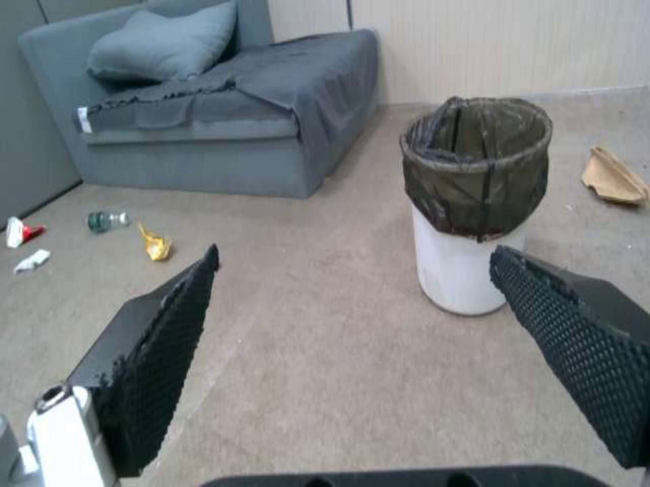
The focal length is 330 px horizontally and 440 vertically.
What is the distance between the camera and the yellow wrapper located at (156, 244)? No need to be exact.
Maybe 106 cm.
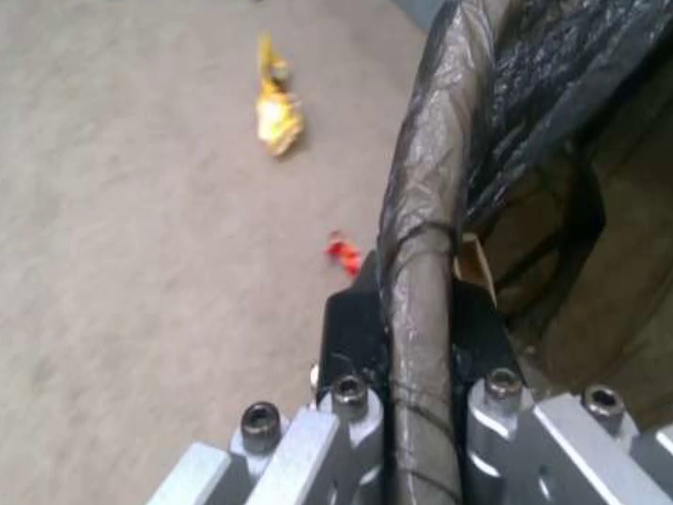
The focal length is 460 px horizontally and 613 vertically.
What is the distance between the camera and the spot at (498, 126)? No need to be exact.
Maybe 16 cm.
